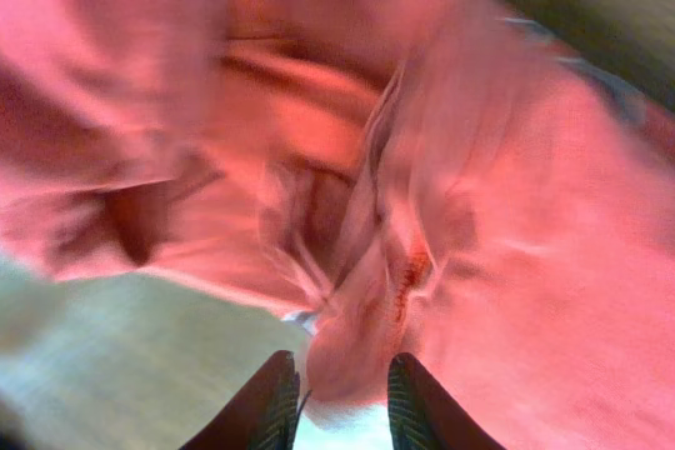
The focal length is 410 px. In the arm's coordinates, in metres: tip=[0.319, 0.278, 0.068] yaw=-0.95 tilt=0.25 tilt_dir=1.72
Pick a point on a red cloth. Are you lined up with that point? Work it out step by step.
Red cloth: pixel (568, 320)
Going straight down, the gripper lands at: (372, 285)
Gap right in the image ~ 0.066 m
Gap up in the image ~ -0.012 m
Image right, in the arm's axes = (cos(yaw), sin(yaw)) = (cos(-0.95), sin(-0.95)) = (0.582, -0.813)
Image up, in the arm's axes = (-sin(yaw), cos(yaw)) = (0.813, 0.582)
Move = gap right * image right + gap up * image up = 0.066 * (0.582, -0.813) + (-0.012) * (0.813, 0.582) = (0.029, -0.061) m
Goal = tip + move = (0.319, 0.278) + (0.029, -0.061) = (0.348, 0.217) m
Distance to move = sqrt(0.029**2 + (-0.061)**2) = 0.068 m
Lined up (within 0.02 m)? 0.068 >= 0.02, so no
